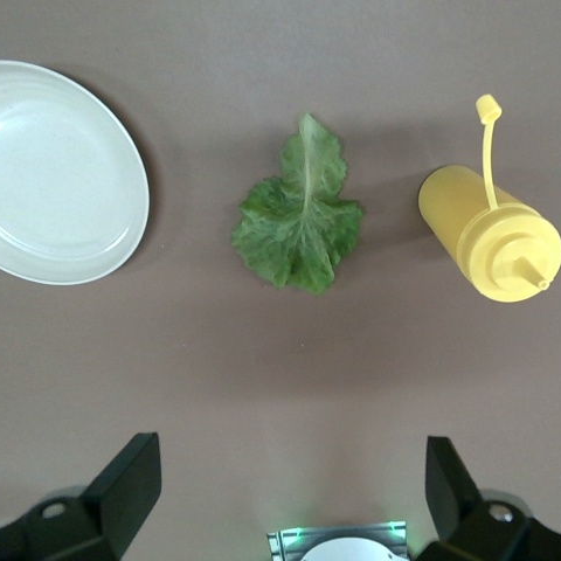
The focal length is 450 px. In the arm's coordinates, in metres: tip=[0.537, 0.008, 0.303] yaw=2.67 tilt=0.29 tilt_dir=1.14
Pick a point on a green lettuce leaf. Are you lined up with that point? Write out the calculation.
Green lettuce leaf: pixel (298, 223)
Going straight down, the gripper lands at: (309, 225)
Gap right in the picture ~ -0.010 m
Gap up in the picture ~ 0.002 m
Picture right, in the arm's axes = (cos(yaw), sin(yaw)) = (cos(2.67), sin(2.67)) = (-0.891, 0.454)
Picture up, in the arm's axes = (-sin(yaw), cos(yaw)) = (-0.454, -0.891)
Move = gap right * picture right + gap up * picture up = -0.010 * (-0.891, 0.454) + 0.002 * (-0.454, -0.891) = (0.008, -0.006) m
Target = tip + move = (0.537, 0.008) + (0.008, -0.006) = (0.545, 0.002) m
Distance to move = sqrt(0.008**2 + (-0.006)**2) = 0.010 m
Lined up (within 0.02 m)? 0.010 < 0.02, so yes
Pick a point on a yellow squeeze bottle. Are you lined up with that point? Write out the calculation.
Yellow squeeze bottle: pixel (494, 240)
Going straight down, the gripper lands at: (309, 225)
Gap right in the picture ~ 0.120 m
Gap up in the picture ~ 0.031 m, ignoring height (the point only appears below the landing spot because of the viewpoint)
Picture right, in the arm's axes = (cos(yaw), sin(yaw)) = (cos(2.67), sin(2.67)) = (-0.891, 0.454)
Picture up, in the arm's axes = (-sin(yaw), cos(yaw)) = (-0.454, -0.891)
Move = gap right * picture right + gap up * picture up = 0.120 * (-0.891, 0.454) + 0.031 * (-0.454, -0.891) = (-0.121, 0.027) m
Target = tip + move = (0.537, 0.008) + (-0.121, 0.027) = (0.416, 0.035) m
Distance to move = sqrt((-0.121)**2 + 0.027**2) = 0.124 m
Lined up (within 0.02 m)? 0.124 >= 0.02, so no
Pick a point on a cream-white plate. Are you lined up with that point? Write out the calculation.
Cream-white plate: pixel (43, 174)
Going straight down, the gripper lands at: (309, 225)
Gap right in the picture ~ -0.246 m
Gap up in the picture ~ 0.049 m
Picture right, in the arm's axes = (cos(yaw), sin(yaw)) = (cos(2.67), sin(2.67)) = (-0.891, 0.454)
Picture up, in the arm's axes = (-sin(yaw), cos(yaw)) = (-0.454, -0.891)
Move = gap right * picture right + gap up * picture up = -0.246 * (-0.891, 0.454) + 0.049 * (-0.454, -0.891) = (0.197, -0.155) m
Target = tip + move = (0.537, 0.008) + (0.197, -0.155) = (0.734, -0.147) m
Distance to move = sqrt(0.197**2 + (-0.155)**2) = 0.251 m
Lined up (within 0.02 m)? 0.251 >= 0.02, so no
